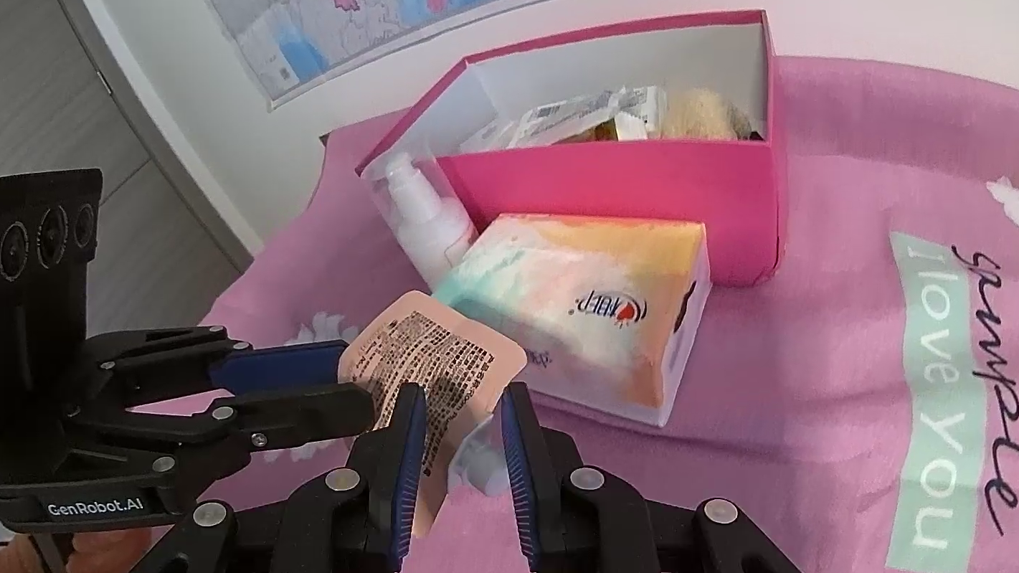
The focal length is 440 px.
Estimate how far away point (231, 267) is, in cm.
140.3
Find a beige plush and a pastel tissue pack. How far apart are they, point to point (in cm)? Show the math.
Beige plush: at (698, 107), depth ≈ 18.8 cm
Pastel tissue pack: at (576, 302), depth ≈ 18.0 cm
Gap in the image plane ≈ 12.0 cm
Depth gap = 18.8 − 18.0 = 0.8 cm
Total distance = √(gap in the image plane² + depth gap²) = √(12.0² + 0.8²) = 12.0 cm
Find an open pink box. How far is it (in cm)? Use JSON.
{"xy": [605, 186], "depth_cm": 20.5}
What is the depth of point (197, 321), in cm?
132.8
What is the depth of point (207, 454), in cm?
10.1
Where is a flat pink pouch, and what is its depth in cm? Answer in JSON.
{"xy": [439, 345], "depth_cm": 14.2}
